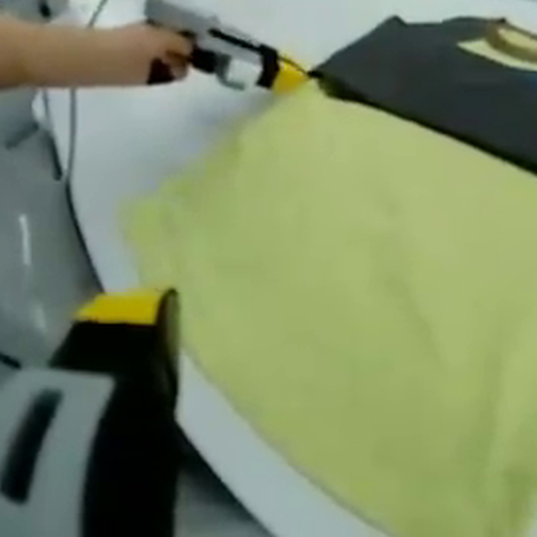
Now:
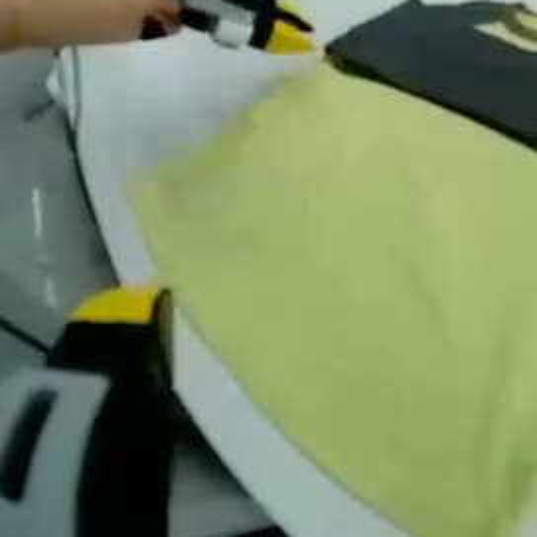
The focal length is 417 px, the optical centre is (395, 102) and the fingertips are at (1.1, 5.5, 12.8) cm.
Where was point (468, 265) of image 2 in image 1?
[457, 284]
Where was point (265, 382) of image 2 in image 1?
[259, 401]
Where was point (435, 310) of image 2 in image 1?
[425, 330]
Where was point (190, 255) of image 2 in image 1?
[183, 282]
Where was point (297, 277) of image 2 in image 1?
[288, 300]
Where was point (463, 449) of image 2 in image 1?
[456, 463]
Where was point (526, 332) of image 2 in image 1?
[516, 348]
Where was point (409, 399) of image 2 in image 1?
[402, 416]
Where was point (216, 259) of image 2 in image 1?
[208, 285]
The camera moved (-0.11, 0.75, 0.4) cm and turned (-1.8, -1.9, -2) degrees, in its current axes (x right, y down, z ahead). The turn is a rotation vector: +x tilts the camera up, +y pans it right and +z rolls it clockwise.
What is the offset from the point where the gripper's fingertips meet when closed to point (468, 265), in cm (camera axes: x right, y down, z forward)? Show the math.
Match in image 1: (457, 284)
Lens distortion: too large to triangulate
Depth ~ 21.5 cm
Right of the camera ~ 4.0 cm
Down from the camera ~ 9.0 cm
Offset = (right, down, depth) - fingertips = (4.0, 9.0, 21.5) - (1.1, 5.5, 12.8) = (2.9, 3.5, 8.7) cm
Between the fingers? no
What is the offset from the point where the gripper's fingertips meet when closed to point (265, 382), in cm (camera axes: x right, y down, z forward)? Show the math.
Match in image 1: (259, 401)
Lens distortion: too large to triangulate
Depth ~ 17.6 cm
Right of the camera ~ -6.9 cm
Down from the camera ~ 14.7 cm
Offset = (right, down, depth) - fingertips = (-6.9, 14.7, 17.6) - (1.1, 5.5, 12.8) = (-8.0, 9.2, 4.8) cm
Between the fingers? no
